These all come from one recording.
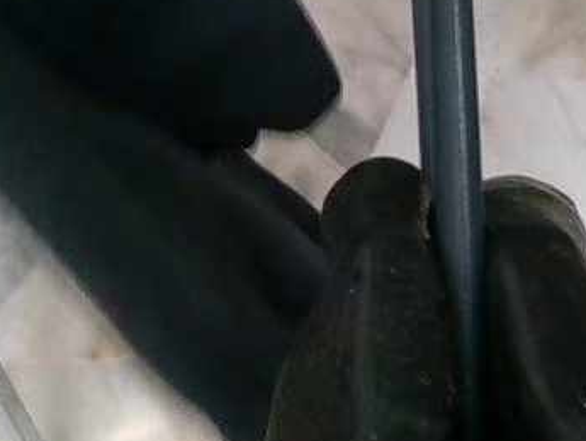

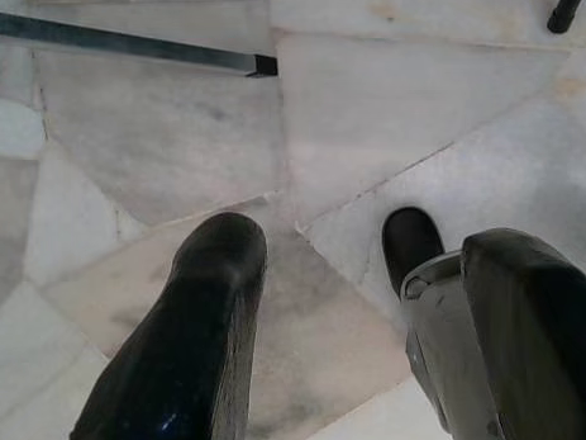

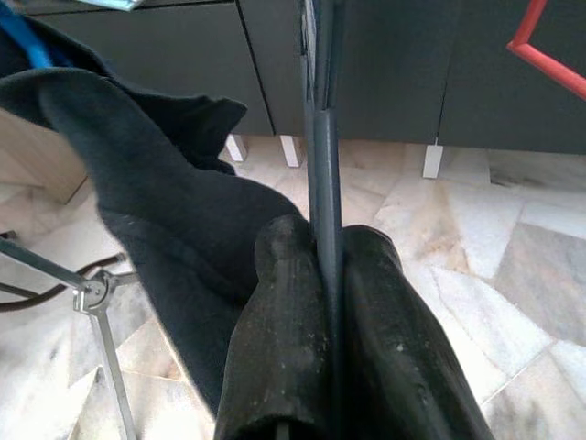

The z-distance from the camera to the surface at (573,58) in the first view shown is 84 centimeters.
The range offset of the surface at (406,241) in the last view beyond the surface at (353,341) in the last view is 87 centimeters.
